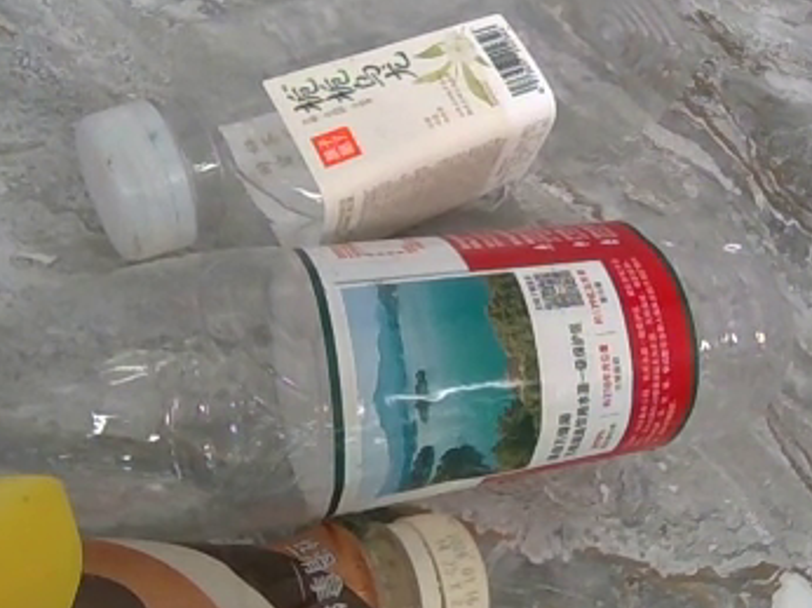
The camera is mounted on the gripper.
The red-and-white label at (524, 348) is approximately 56 mm in width.
The camera sees the red-and-white label at (524, 348) at a depth of 208 mm.
